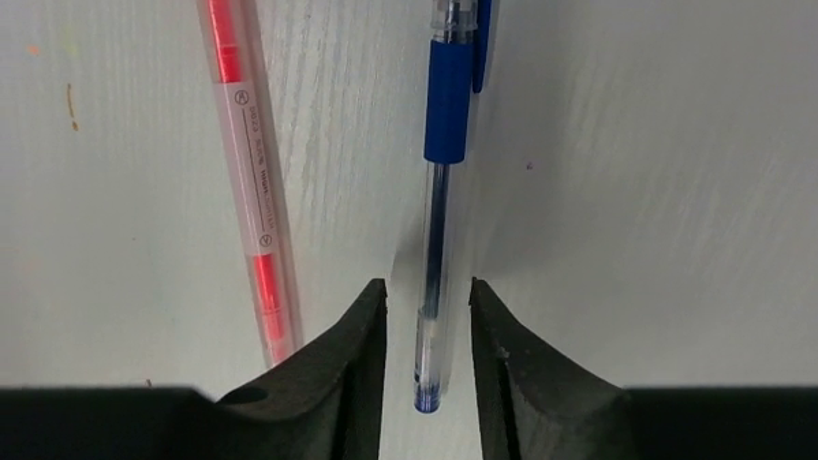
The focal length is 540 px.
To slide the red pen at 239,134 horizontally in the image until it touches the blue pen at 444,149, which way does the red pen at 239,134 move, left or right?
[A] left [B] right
B
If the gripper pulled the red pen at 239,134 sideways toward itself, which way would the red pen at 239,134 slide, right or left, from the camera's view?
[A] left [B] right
B
